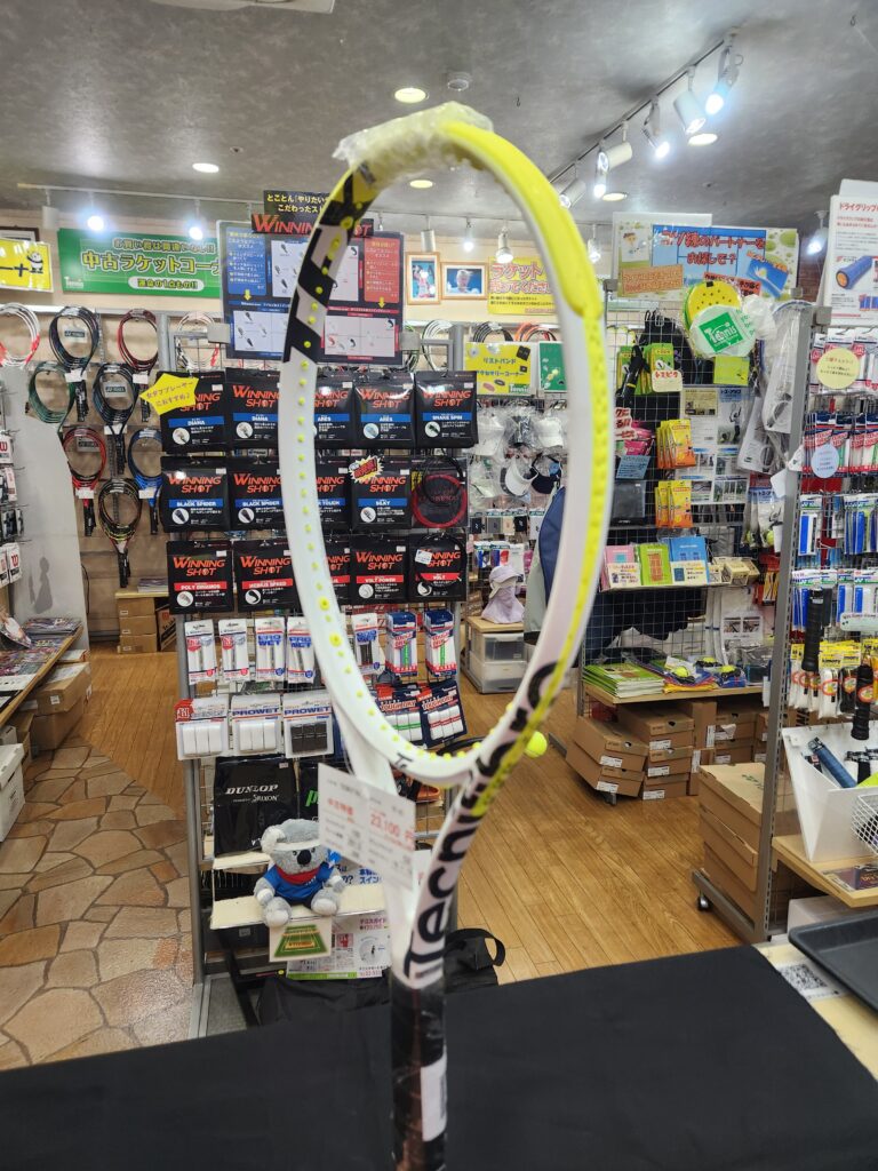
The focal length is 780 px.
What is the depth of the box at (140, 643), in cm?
499.6
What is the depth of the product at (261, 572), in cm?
165.2
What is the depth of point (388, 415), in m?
1.700
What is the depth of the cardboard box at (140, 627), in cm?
497.4
